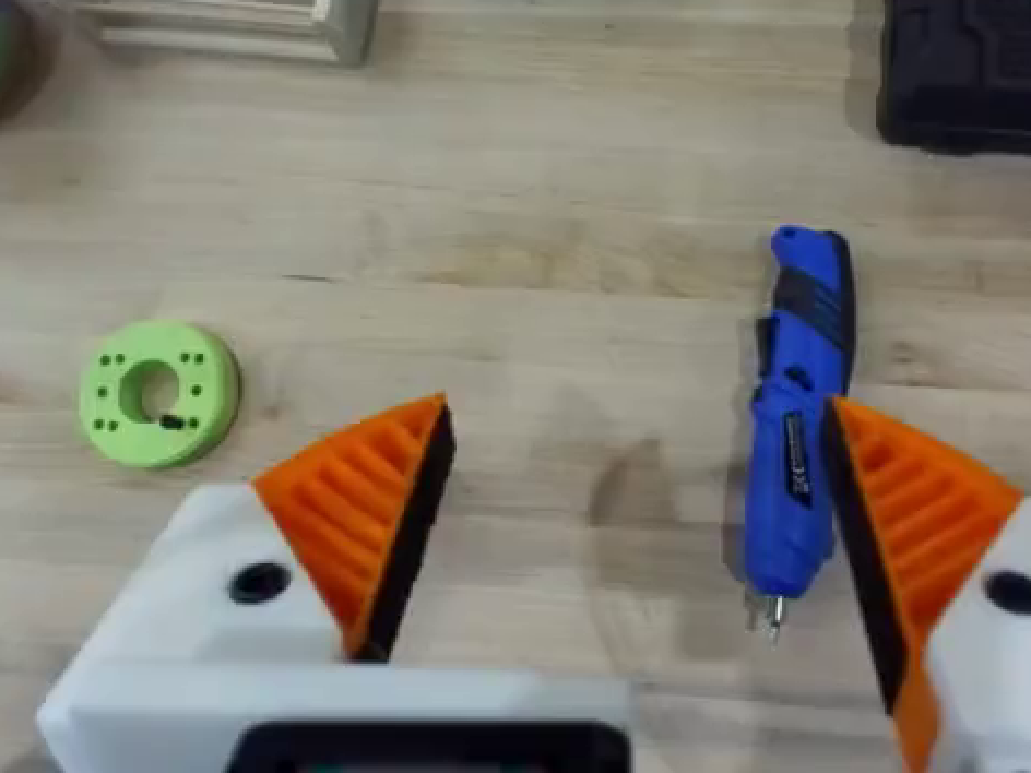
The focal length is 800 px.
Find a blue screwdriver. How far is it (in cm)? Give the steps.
Location: (807, 335)
Endpoints: (789, 600), (812, 232)
Size in pixels = sqrt((812 - 789)^2 + (600 - 232)^2) = 369 px
Physical size ≈ 20.0 cm
Distance from the camera = focal length * physical size / size in pixels = 800 * 20.0 / 369 = 43.4 cm
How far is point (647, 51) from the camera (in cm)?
51.0
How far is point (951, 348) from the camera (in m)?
0.464
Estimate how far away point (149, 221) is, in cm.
50.9
